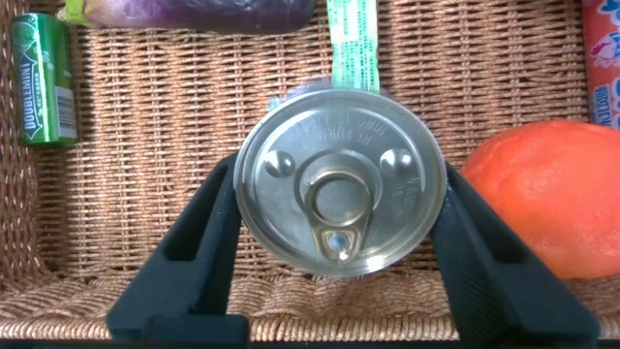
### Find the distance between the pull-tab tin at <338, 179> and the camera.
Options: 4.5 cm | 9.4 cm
9.4 cm

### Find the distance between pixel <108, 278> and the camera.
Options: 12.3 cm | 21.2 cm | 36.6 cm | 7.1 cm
21.2 cm

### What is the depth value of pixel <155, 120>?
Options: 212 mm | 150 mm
212 mm

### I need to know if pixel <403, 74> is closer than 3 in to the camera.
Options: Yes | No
No

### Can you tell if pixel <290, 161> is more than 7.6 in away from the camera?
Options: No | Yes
No

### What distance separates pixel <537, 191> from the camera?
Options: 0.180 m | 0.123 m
0.123 m

